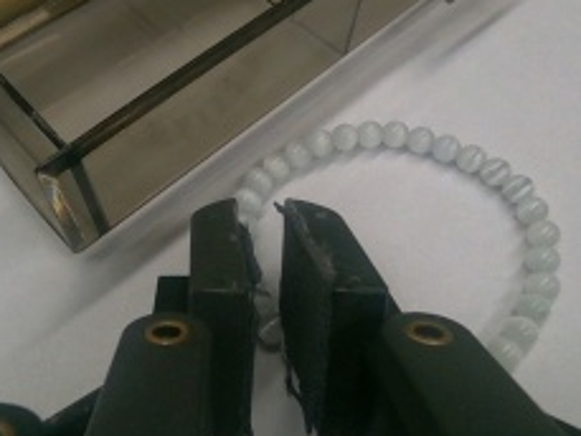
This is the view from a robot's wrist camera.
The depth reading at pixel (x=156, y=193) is 11 centimetres.
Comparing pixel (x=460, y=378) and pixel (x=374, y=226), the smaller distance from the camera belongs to pixel (x=460, y=378).
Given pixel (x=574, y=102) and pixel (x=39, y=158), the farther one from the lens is pixel (x=574, y=102).
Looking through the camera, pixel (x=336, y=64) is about 14 centimetres away.
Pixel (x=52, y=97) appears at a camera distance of 13 centimetres.
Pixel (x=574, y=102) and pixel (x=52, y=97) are 13 centimetres apart.
